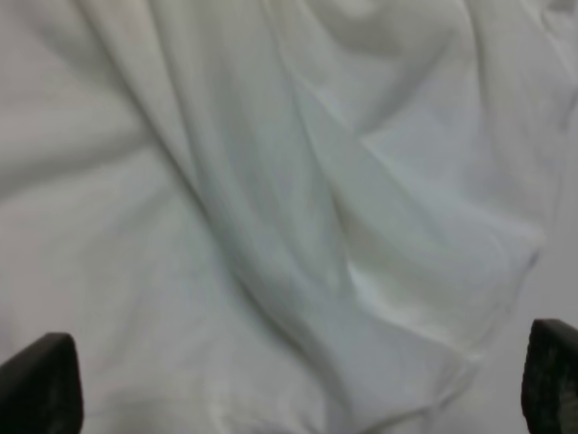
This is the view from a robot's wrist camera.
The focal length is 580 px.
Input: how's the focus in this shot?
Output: Soft and blurry
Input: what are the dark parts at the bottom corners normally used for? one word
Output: Gripping
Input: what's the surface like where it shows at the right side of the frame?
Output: It's a plain, smooth grey surface.
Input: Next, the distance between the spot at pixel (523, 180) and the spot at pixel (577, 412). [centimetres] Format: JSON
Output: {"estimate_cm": 8.8}
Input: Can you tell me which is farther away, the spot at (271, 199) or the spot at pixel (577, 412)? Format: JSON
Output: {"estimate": "spot at (271, 199)"}
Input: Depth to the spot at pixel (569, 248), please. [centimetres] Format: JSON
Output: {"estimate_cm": 17.7}
